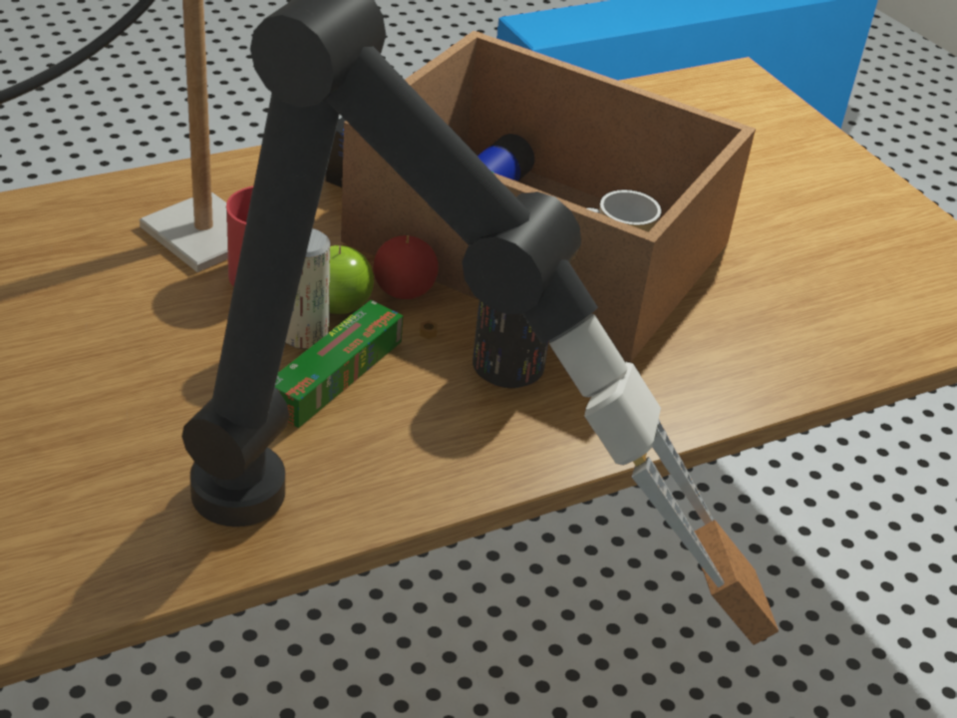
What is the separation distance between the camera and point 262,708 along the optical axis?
6.715 ft

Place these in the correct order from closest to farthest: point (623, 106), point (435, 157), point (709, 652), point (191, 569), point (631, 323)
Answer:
point (435, 157) < point (191, 569) < point (631, 323) < point (623, 106) < point (709, 652)

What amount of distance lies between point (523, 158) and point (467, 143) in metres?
0.124

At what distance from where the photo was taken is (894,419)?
8.779 ft

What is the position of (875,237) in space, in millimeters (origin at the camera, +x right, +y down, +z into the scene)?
(526, -160, 1846)

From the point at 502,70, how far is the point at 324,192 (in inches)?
11.17

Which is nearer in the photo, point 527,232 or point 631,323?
point 527,232

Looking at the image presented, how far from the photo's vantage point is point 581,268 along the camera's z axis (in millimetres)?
1561

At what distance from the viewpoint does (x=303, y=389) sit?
1.456 meters

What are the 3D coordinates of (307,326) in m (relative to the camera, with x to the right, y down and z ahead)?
(-0.189, -0.036, 1.543)

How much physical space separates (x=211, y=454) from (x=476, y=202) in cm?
40.0

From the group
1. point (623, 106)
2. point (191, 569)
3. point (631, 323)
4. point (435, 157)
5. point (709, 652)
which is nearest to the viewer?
point (435, 157)

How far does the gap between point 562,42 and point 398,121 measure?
1.779 metres

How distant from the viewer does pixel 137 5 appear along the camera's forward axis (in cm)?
147.1

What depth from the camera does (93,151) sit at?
3156 millimetres

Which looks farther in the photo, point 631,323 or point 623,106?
point 623,106

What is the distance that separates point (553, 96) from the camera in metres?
1.808

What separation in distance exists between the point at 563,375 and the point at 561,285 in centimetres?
48.1

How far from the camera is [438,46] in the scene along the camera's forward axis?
145.20 inches

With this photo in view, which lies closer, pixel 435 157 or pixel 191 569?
pixel 435 157

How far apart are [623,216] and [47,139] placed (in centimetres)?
187.0

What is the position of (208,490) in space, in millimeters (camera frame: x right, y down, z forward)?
(-259, 126, 1340)

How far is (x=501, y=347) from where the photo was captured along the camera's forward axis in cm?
150.5
